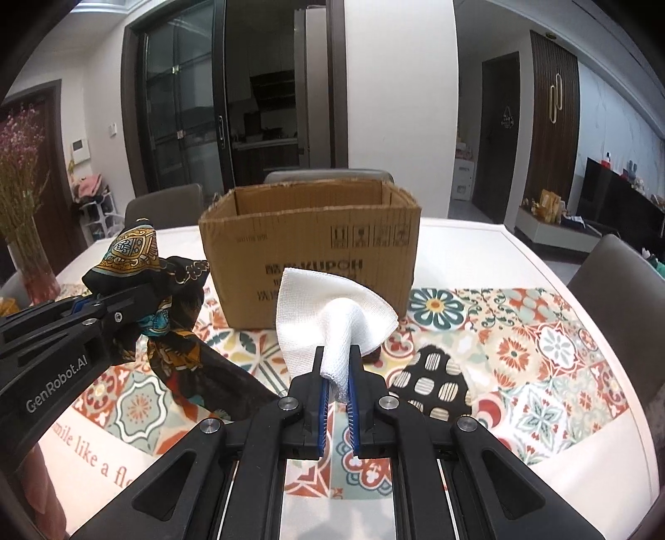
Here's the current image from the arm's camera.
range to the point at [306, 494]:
16 centimeters
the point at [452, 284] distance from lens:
39 centimeters
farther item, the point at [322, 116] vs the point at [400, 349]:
the point at [322, 116]
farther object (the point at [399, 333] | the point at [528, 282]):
the point at [528, 282]
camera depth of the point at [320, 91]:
117 centimeters
